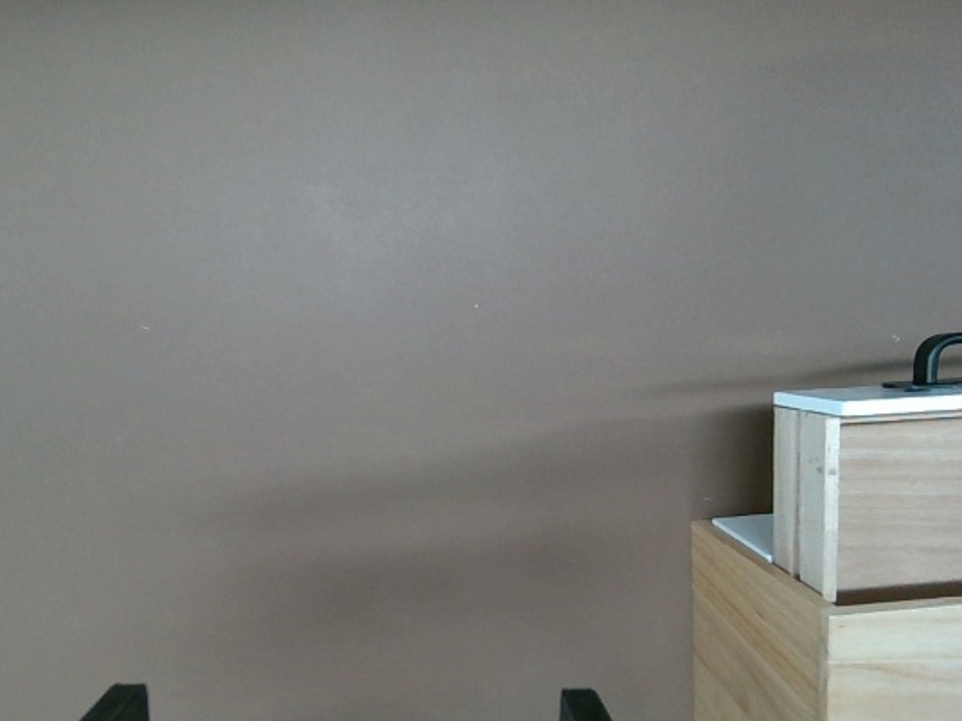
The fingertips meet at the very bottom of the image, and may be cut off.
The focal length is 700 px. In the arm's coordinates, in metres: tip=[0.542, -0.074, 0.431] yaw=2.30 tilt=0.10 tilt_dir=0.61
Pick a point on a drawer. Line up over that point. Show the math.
Drawer: at (892, 488)
Where the gripper would land: (395, 414)
Offset right in the picture: about 0.312 m
Offset up in the picture: about -0.026 m
Picture right, in the arm's axes = (cos(yaw), sin(yaw)) = (cos(2.30), sin(2.30)) = (-0.666, 0.746)
Picture up, in the arm's axes = (-sin(yaw), cos(yaw)) = (-0.746, -0.666)
Move = offset right * picture right + offset up * picture up = 0.312 * (-0.666, 0.746) + (-0.026) * (-0.746, -0.666) = (-0.188, 0.250) m
Target = tip + move = (0.542, -0.074) + (-0.188, 0.250) = (0.354, 0.176) m
Distance to move = sqrt((-0.188)^2 + 0.250^2) = 0.313 m
Lined up before moving (within 0.02 m)? 0.313 >= 0.02, so no
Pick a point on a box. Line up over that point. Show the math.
Box: at (826, 718)
Where the gripper would land: (395, 414)
Offset right in the picture: about 0.265 m
Offset up in the picture: about -0.163 m
Picture right, in the arm's axes = (cos(yaw), sin(yaw)) = (cos(2.30), sin(2.30)) = (-0.666, 0.746)
Picture up, in the arm's axes = (-sin(yaw), cos(yaw)) = (-0.746, -0.666)
Move = offset right * picture right + offset up * picture up = 0.265 * (-0.666, 0.746) + (-0.163) * (-0.746, -0.666) = (-0.055, 0.306) m
Target = tip + move = (0.542, -0.074) + (-0.055, 0.306) = (0.487, 0.232) m
Distance to move = sqrt((-0.055)^2 + 0.306^2) = 0.311 m
Lined up before moving (within 0.02 m)? 0.311 >= 0.02, so no
